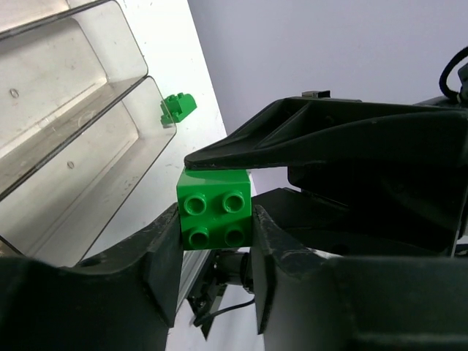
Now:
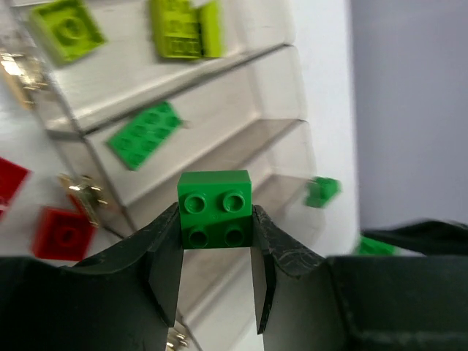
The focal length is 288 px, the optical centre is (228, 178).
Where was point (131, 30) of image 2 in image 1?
out of view
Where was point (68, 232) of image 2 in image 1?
out of view
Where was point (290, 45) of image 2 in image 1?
out of view
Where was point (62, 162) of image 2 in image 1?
out of view
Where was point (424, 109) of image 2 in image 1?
[260, 25]
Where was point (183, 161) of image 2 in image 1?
out of view
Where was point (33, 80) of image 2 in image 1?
out of view
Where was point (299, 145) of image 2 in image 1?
[125, 37]
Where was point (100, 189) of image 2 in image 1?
out of view
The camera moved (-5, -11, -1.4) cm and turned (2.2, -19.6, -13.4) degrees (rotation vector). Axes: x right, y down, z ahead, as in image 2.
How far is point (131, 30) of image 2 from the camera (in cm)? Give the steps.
Match in image 1: out of view, so can't triangulate
Depth by eye ≈ 22.8 cm
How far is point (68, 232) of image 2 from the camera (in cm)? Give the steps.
Match in image 1: out of view, so can't triangulate
Depth by eye ≈ 19.5 cm
